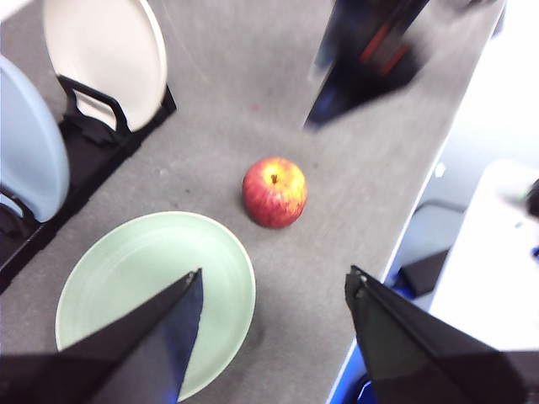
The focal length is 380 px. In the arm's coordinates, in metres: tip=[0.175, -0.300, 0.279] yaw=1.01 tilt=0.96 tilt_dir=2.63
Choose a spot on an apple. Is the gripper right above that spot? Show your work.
Apple: pixel (274, 181)
Going straight down, the gripper lands at: (299, 397)
Gap right in the image ~ -0.016 m
Gap up in the image ~ 0.197 m
Image right, in the arm's axes = (cos(yaw), sin(yaw)) = (cos(1.01), sin(1.01)) = (0.532, 0.847)
Image up, in the arm's axes = (-sin(yaw), cos(yaw)) = (-0.847, 0.532)
Move = gap right * image right + gap up * image up = -0.016 * (0.532, 0.847) + 0.197 * (-0.847, 0.532) = (-0.175, 0.091) m
Target = tip + move = (0.175, -0.300) + (-0.175, 0.091) = (0.000, -0.209) m
Distance to move = sqrt((-0.175)**2 + 0.091**2) = 0.197 m
Lined up (within 0.02 m)? 0.197 >= 0.02, so no
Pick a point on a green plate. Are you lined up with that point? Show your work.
Green plate: pixel (150, 252)
Going straight down, the gripper lands at: (299, 397)
Gap right in the image ~ -0.163 m
Gap up in the image ~ 0.149 m
Image right, in the arm's axes = (cos(yaw), sin(yaw)) = (cos(1.01), sin(1.01)) = (0.532, 0.847)
Image up, in the arm's axes = (-sin(yaw), cos(yaw)) = (-0.847, 0.532)
Move = gap right * image right + gap up * image up = -0.163 * (0.532, 0.847) + 0.149 * (-0.847, 0.532) = (-0.213, -0.059) m
Target = tip + move = (0.175, -0.300) + (-0.213, -0.059) = (-0.038, -0.359) m
Distance to move = sqrt((-0.213)**2 + (-0.059)**2) = 0.221 m
Lined up (within 0.02 m)? 0.221 >= 0.02, so no
